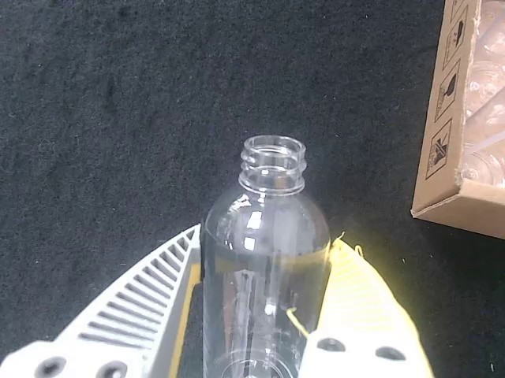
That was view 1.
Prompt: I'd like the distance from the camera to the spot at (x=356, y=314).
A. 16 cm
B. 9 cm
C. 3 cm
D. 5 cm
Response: B

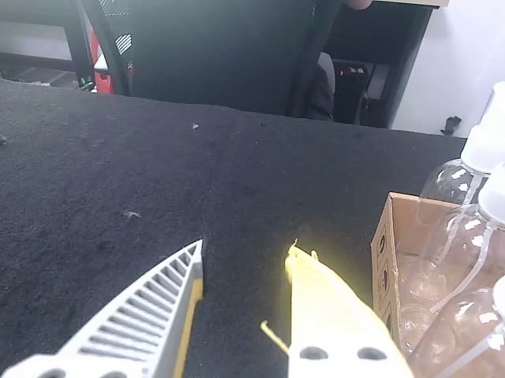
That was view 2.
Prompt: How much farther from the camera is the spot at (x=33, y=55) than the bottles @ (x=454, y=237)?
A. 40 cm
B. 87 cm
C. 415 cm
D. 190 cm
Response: D

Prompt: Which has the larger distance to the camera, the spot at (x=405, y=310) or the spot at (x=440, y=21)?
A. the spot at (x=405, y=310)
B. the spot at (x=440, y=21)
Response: B

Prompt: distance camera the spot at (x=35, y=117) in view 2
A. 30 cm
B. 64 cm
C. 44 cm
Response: C

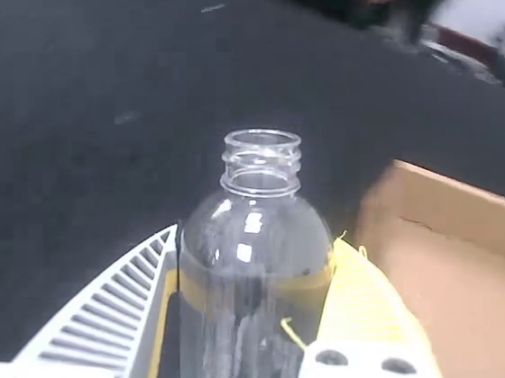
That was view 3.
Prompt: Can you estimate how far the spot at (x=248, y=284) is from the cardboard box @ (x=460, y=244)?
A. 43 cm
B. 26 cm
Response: B

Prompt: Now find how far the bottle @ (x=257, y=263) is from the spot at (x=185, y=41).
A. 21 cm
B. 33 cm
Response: B

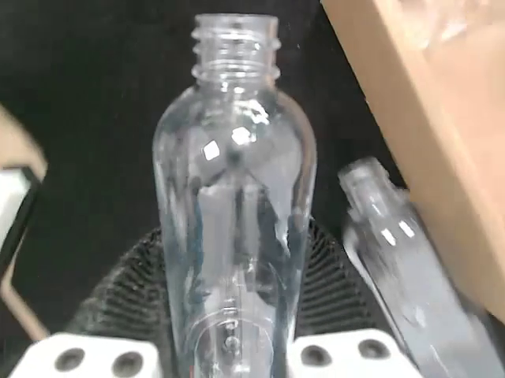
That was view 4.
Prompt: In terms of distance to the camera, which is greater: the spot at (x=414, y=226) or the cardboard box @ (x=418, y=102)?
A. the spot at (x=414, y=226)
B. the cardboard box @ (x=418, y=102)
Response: A

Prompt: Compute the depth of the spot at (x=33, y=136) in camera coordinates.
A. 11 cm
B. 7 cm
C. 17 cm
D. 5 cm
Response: C

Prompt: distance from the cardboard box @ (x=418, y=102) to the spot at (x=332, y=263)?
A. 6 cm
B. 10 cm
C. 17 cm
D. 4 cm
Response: A

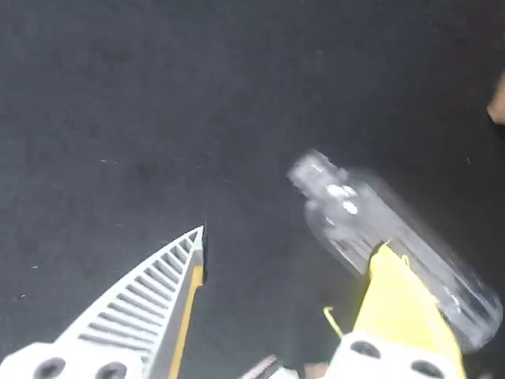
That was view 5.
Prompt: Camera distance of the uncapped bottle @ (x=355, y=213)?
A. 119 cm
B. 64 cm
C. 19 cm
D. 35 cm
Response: C

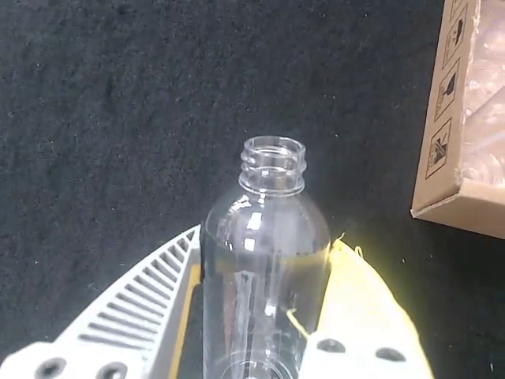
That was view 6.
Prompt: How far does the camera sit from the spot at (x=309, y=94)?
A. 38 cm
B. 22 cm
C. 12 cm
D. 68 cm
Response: B

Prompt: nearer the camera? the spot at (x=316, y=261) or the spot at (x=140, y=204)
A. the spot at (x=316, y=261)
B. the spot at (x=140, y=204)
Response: A

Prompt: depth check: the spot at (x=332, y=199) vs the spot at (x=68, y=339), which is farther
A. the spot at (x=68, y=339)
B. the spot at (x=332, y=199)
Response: B

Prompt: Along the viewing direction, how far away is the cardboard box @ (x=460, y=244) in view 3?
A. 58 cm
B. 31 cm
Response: B

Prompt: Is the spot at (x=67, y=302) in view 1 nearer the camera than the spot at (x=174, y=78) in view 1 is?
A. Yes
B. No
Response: A

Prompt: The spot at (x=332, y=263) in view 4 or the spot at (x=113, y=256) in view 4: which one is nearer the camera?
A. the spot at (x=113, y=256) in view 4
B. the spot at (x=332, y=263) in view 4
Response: B

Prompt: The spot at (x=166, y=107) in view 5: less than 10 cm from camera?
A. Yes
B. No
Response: B

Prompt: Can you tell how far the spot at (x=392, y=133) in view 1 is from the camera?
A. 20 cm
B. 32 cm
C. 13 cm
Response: A

